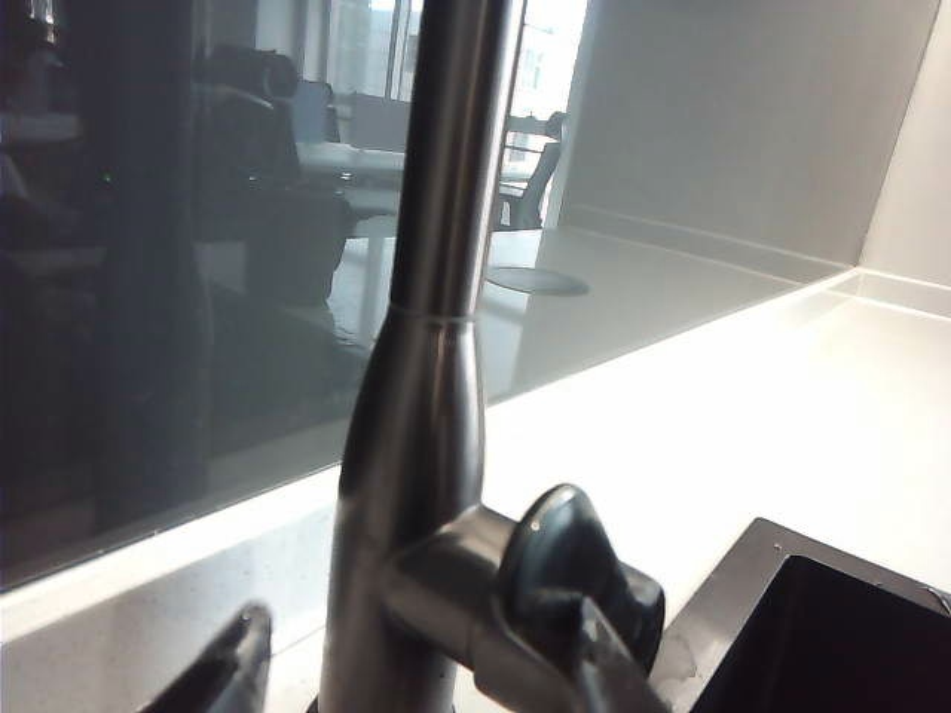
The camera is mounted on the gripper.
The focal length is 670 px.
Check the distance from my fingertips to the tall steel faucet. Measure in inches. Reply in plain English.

That's about 2.8 inches.

